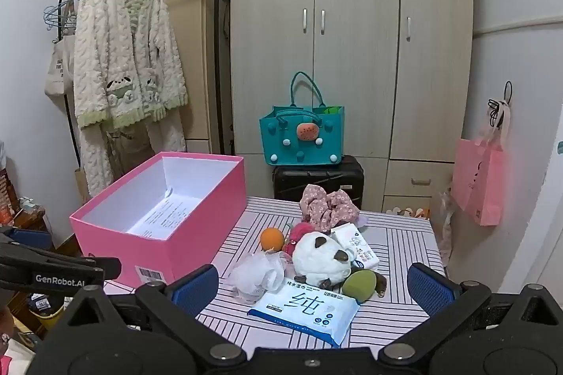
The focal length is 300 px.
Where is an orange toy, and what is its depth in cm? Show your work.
Position in the image: (271, 239)
Edges: (260, 239), (284, 239)
Size in pixels = 284 - 260 = 24 px
Actual size ≈ 3.9 cm
Depth = focal length · actual size / size in pixels = 300 · 3.9 / 24 = 48.8 cm
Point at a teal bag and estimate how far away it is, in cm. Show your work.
Position in the image: (297, 135)
Edges: (261, 118), (343, 118)
Size in pixels = 343 - 261 = 82 px
Actual size ≈ 30.1 cm
Depth = focal length · actual size / size in pixels = 300 · 30.1 / 82 = 110.1 cm
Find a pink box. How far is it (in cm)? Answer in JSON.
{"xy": [168, 216], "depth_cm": 55.4}
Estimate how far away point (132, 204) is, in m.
0.497
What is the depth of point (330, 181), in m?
1.118
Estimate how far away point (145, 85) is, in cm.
100.8
